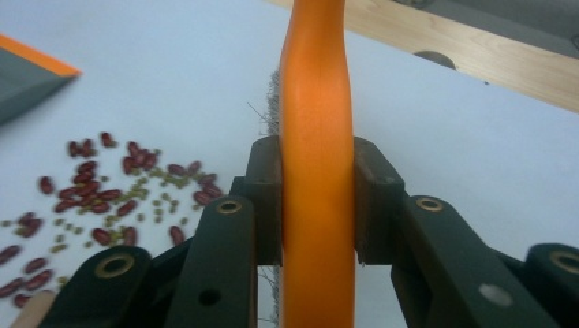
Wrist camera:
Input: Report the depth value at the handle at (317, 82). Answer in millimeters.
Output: It's about 77 mm away.
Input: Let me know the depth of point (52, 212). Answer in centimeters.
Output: I'd say 21.4 cm.
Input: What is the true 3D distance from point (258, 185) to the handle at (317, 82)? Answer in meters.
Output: My estimate is 0.030 m.
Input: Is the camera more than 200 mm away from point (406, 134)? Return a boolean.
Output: True
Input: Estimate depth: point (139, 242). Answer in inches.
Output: Close to 8.0 in.
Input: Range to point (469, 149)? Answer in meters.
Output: The camera is 0.237 m from point (469, 149).
